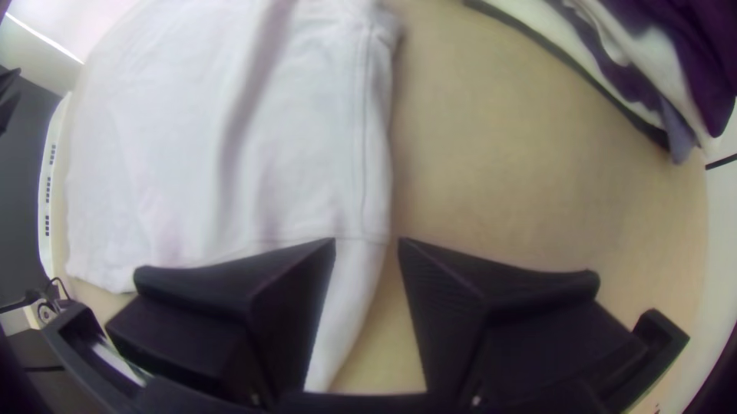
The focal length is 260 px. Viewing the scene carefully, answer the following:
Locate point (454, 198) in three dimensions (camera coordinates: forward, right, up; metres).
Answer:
(0.142, 0.048, -0.012)

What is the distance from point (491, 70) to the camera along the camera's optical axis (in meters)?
0.151

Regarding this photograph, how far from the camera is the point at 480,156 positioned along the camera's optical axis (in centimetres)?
14.3

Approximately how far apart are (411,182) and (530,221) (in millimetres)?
76

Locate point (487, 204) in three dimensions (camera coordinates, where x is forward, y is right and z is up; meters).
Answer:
(0.138, 0.067, -0.016)

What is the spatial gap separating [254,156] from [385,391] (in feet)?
0.588

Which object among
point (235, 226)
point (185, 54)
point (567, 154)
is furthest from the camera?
point (185, 54)

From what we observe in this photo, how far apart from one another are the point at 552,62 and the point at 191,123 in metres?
0.290

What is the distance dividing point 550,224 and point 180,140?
28.4 centimetres

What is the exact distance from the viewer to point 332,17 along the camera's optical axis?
179mm

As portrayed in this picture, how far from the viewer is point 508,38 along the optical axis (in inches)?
6.00

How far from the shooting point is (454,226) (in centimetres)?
13.9

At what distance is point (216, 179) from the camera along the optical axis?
170 millimetres

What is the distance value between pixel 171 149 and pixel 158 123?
0.149 feet

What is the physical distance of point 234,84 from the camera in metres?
0.183

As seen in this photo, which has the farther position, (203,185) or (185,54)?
(185,54)

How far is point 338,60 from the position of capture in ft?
0.558

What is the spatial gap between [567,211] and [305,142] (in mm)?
172

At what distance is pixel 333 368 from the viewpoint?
132 mm

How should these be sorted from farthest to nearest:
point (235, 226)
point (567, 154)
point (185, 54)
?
1. point (185, 54)
2. point (235, 226)
3. point (567, 154)

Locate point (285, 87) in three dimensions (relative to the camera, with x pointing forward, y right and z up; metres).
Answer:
(0.173, -0.059, 0.063)

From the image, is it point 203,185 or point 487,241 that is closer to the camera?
point 487,241

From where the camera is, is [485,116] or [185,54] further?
[185,54]
